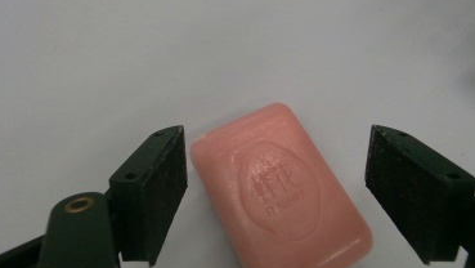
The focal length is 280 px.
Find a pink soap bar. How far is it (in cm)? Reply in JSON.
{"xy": [281, 196], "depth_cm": 11.6}
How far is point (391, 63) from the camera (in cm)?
18.2
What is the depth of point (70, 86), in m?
0.17
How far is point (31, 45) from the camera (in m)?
0.18
